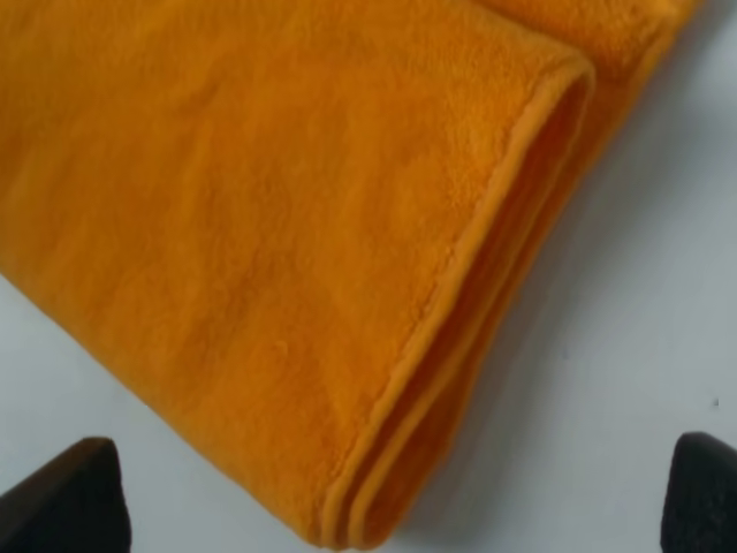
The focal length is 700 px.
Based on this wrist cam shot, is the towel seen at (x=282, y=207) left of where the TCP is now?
Yep
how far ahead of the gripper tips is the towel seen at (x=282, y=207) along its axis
Approximately 10.6 centimeters
